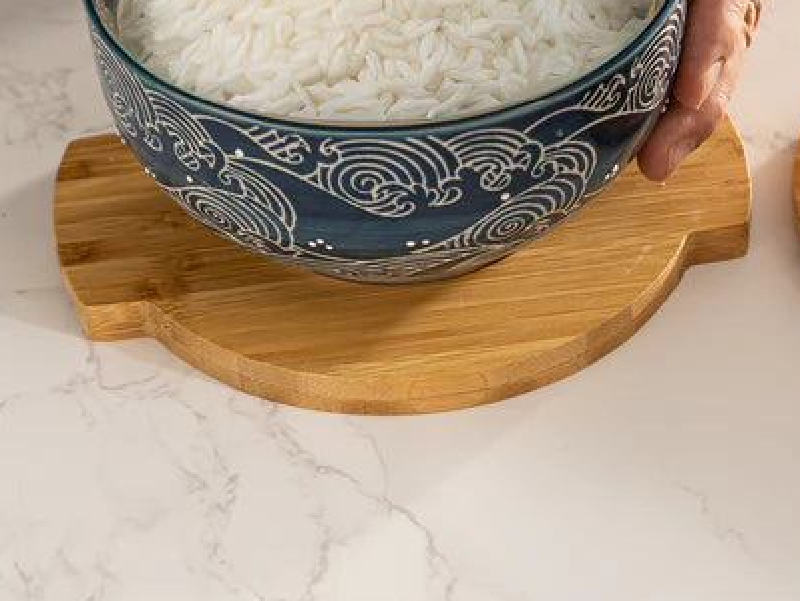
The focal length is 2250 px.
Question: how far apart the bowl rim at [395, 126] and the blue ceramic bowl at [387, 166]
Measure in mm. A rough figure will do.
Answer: approx. 14 mm

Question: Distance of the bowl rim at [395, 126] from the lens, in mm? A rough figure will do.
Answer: approx. 655 mm

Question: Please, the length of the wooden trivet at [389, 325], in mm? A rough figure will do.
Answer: approx. 220 mm

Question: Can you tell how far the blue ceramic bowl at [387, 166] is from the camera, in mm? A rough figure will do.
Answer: approx. 662 mm

